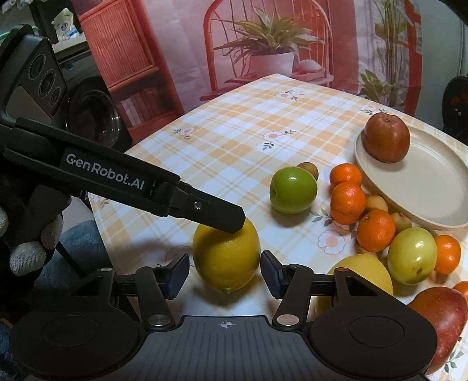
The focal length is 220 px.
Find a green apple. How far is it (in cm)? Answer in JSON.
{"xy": [293, 187], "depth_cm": 18.9}
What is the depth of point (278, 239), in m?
0.202
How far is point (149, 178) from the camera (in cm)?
8.6
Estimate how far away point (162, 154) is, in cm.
35.9
